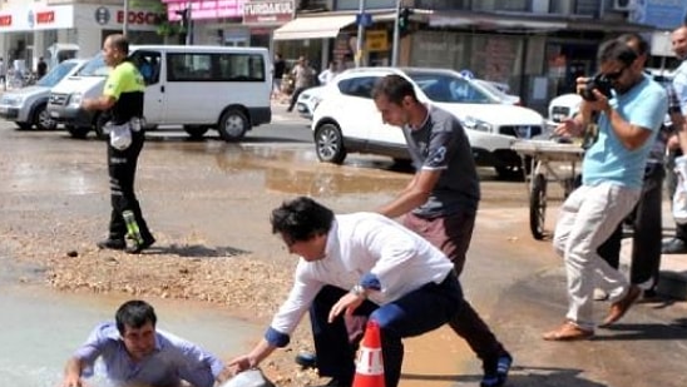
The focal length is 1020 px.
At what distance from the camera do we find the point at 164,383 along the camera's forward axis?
5.21m

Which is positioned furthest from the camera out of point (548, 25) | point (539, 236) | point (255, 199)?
point (548, 25)

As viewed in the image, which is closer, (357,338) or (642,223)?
(357,338)

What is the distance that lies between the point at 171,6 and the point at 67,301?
140 ft

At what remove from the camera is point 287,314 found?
4.71m

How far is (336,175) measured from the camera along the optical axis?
15592 mm

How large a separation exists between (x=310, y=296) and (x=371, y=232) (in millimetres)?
512

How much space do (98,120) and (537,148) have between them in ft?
41.5

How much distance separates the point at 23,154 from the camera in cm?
1710

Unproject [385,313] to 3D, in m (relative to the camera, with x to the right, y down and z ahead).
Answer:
(0.18, 0.53, 4.48)

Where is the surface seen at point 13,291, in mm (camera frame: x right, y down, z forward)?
(-2292, 679, 7088)

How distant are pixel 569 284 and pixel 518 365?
647 mm

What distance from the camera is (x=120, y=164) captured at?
8409mm

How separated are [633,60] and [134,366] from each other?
325 centimetres

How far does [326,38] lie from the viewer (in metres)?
36.3

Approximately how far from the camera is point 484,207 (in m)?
12.6

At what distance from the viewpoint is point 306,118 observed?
98.3 ft

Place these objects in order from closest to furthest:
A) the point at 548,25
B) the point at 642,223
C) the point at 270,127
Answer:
1. the point at 642,223
2. the point at 270,127
3. the point at 548,25

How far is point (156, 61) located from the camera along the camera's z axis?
20351 mm

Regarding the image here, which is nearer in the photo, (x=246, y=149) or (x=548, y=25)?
(x=246, y=149)

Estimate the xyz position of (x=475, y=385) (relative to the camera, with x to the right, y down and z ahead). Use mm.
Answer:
(691, 1002, 5355)

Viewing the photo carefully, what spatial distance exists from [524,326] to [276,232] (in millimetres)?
2743

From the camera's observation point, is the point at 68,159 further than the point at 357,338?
Yes
